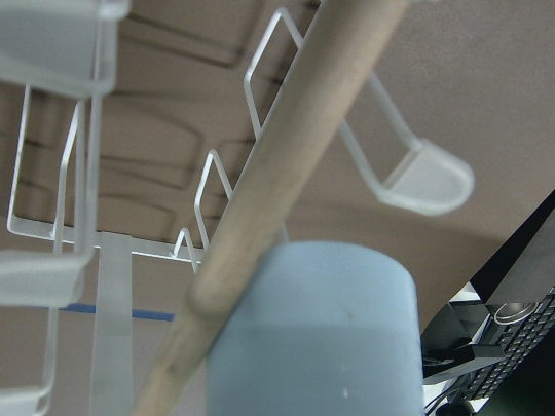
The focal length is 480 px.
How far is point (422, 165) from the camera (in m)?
0.127
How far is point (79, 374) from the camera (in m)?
0.426
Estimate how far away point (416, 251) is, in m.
0.400
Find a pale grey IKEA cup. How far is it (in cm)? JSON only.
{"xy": [315, 380], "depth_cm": 10.8}
